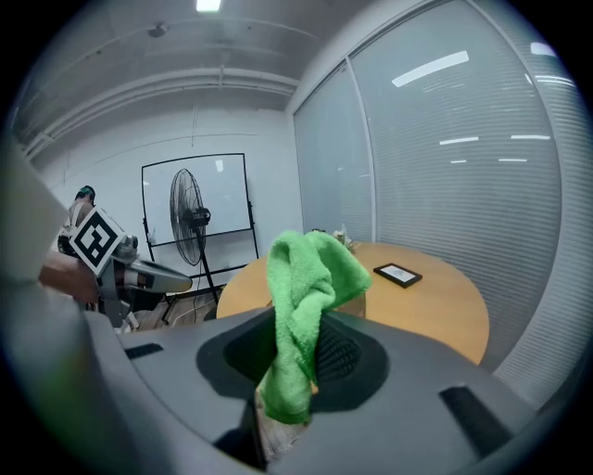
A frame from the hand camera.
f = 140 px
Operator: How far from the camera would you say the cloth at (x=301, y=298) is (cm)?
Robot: 9.3cm
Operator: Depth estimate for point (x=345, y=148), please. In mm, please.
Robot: 1026mm
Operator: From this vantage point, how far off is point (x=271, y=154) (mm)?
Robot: 1699mm
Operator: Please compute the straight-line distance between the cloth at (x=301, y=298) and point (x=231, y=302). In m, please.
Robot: 0.409m
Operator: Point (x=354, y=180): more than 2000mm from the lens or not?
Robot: No
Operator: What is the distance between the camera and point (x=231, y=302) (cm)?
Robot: 40.0cm
